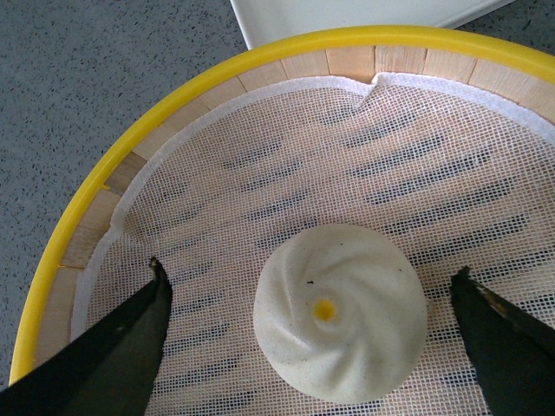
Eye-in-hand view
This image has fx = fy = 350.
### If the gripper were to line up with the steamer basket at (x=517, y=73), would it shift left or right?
I'd say right.

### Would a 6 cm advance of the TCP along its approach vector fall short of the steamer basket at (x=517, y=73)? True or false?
False

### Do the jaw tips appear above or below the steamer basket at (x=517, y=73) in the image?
The jaw tips appear below the steamer basket at (x=517, y=73) in the image.

